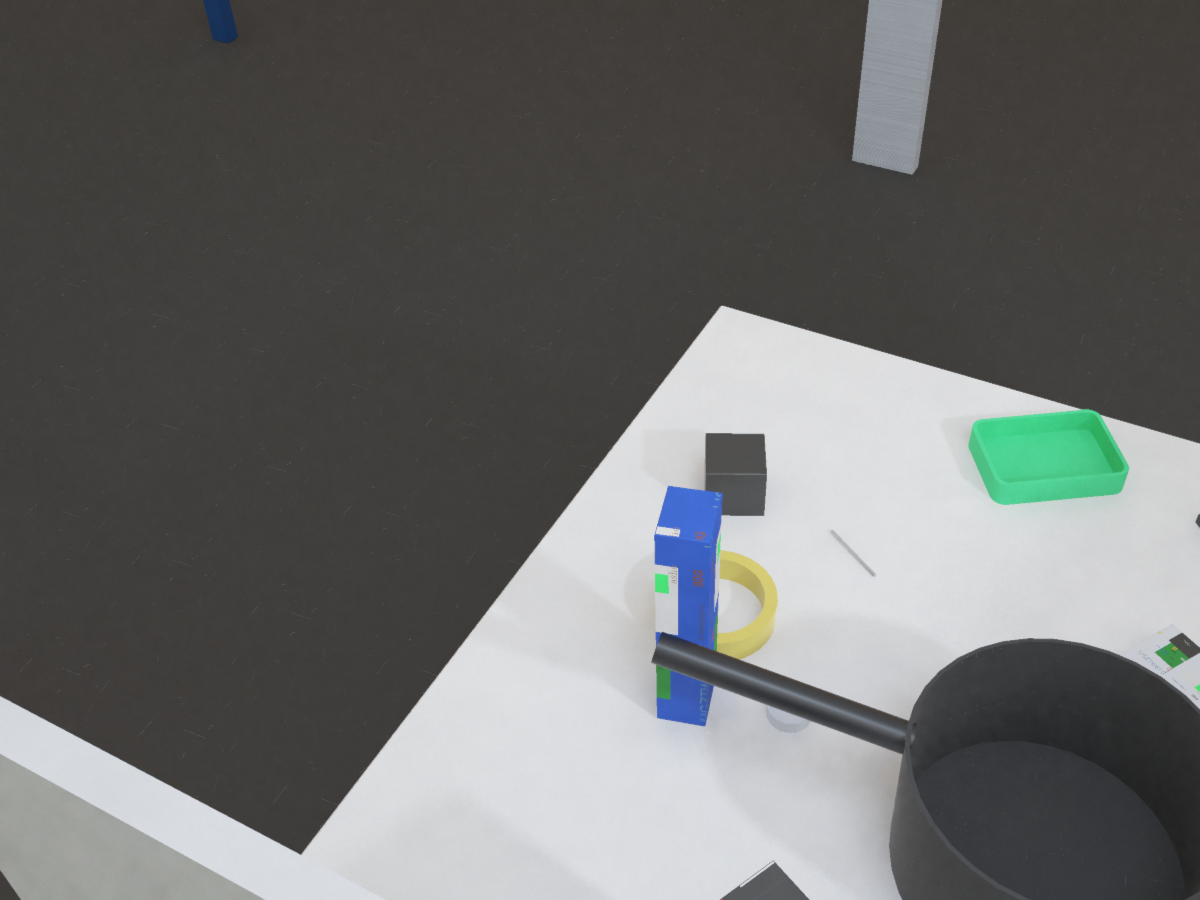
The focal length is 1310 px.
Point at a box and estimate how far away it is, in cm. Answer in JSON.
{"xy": [687, 593], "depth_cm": 87.1}
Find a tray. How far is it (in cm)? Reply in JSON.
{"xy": [1047, 457], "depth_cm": 115.9}
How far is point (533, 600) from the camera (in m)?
1.066
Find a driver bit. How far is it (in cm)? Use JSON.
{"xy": [853, 553], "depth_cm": 108.5}
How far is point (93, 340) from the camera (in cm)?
240.9
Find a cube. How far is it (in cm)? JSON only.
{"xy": [737, 471], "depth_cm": 109.3}
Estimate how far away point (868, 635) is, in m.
1.027
